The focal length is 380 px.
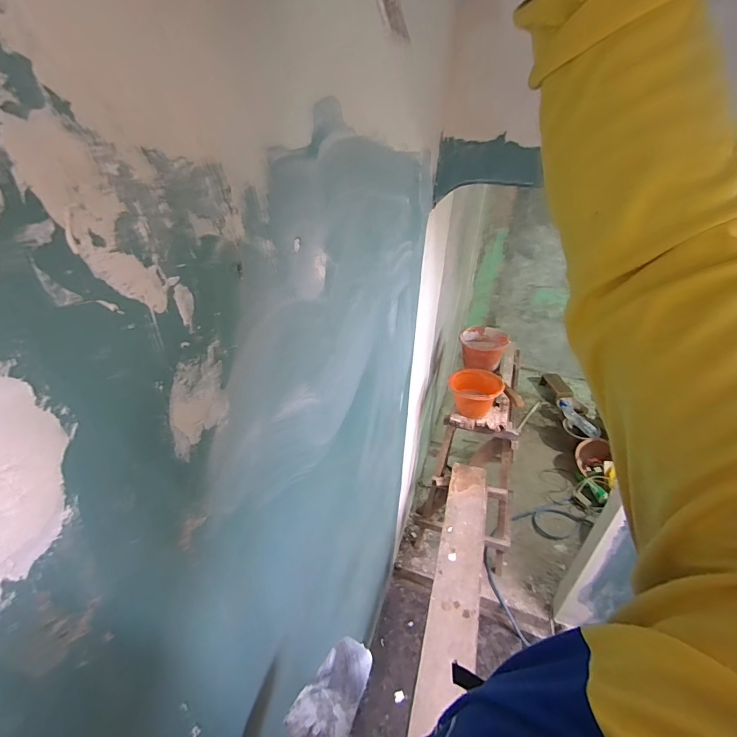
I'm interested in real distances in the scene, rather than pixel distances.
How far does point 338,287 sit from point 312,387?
16.4cm

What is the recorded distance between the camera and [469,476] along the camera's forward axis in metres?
1.987

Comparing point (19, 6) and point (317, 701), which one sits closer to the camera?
point (19, 6)

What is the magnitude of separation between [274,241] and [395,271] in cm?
57.9

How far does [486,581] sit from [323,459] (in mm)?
2088

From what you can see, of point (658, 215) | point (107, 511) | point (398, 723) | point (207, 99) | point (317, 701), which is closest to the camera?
point (658, 215)

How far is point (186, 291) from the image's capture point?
271mm

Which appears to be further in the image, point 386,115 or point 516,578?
point 516,578

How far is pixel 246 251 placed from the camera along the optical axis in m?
0.334

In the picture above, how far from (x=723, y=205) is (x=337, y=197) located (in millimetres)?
435

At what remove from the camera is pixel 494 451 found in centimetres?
200.7

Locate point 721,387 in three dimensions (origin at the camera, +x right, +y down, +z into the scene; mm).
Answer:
(169, 9, 181)

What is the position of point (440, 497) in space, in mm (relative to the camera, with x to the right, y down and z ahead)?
(427, 760, 2228)

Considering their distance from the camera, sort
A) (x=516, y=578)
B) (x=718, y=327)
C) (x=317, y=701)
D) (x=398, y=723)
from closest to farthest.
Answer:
1. (x=718, y=327)
2. (x=317, y=701)
3. (x=398, y=723)
4. (x=516, y=578)

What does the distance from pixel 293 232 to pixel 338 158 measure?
0.164 metres

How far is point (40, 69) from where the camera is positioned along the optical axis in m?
0.161

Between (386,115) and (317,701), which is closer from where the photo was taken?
(317,701)

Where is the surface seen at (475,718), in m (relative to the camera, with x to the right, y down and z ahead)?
(0.068, 0.222, 0.240)

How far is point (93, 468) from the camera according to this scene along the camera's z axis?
0.222 m

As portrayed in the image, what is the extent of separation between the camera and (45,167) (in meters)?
0.169

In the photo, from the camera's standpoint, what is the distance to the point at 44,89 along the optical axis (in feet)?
0.537

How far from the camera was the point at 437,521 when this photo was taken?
7.503 ft

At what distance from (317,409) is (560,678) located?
0.459 meters
